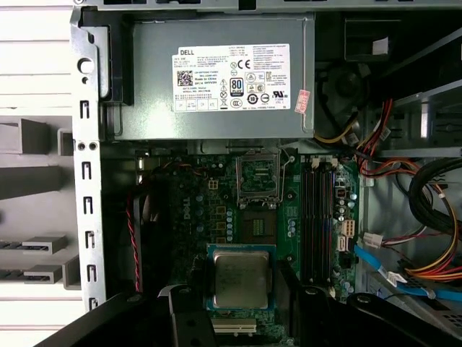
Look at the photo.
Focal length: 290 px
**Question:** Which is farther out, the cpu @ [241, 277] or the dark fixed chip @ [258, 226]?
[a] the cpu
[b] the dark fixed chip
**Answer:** b

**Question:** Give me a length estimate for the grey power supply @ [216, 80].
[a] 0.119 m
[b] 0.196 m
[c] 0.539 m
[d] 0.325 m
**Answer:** a

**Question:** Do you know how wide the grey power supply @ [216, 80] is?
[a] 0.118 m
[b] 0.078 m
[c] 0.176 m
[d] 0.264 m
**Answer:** b

